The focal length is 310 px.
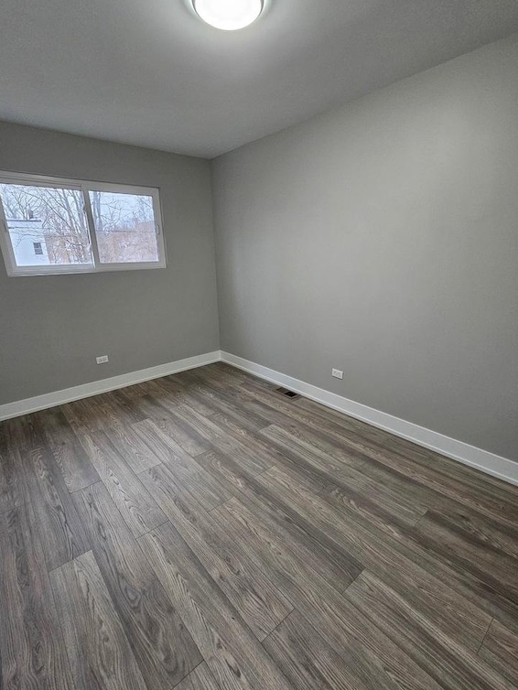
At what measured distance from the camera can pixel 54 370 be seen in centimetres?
311

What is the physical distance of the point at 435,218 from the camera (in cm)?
211

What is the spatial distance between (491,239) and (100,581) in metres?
2.83

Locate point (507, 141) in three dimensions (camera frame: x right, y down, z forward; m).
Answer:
(1.40, -1.15, 1.79)

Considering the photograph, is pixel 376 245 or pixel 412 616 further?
pixel 376 245

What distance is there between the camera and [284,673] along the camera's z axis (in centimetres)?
106

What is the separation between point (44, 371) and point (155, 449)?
62.4 inches

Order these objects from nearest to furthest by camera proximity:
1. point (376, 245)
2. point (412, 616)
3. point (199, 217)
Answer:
point (412, 616) → point (376, 245) → point (199, 217)

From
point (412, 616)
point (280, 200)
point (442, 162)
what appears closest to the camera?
point (412, 616)

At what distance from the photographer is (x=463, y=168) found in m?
1.95

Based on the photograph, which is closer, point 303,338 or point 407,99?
point 407,99

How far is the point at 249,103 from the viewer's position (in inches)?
94.3

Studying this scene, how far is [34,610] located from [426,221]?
304cm

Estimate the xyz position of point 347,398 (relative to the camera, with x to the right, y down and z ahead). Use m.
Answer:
(0.84, 0.52, 2.91)

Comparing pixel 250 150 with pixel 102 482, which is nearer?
pixel 102 482

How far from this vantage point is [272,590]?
135cm

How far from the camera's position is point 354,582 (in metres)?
1.38

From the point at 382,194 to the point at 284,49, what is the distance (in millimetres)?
1100

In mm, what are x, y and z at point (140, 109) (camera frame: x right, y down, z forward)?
(-914, -1806, 2416)

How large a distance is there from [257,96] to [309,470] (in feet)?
8.90

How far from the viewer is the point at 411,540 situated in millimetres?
1601

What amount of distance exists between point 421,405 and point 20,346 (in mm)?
3590

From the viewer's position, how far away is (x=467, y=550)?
1.55 metres
